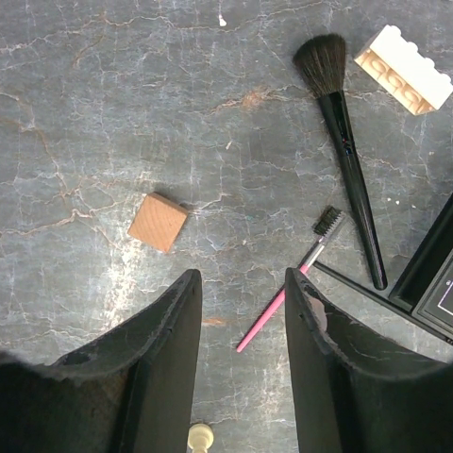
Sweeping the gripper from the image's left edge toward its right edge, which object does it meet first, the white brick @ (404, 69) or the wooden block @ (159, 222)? The wooden block
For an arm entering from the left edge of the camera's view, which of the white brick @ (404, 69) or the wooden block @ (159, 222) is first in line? The wooden block
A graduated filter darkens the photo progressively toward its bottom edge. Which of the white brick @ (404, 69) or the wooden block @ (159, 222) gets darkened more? The wooden block
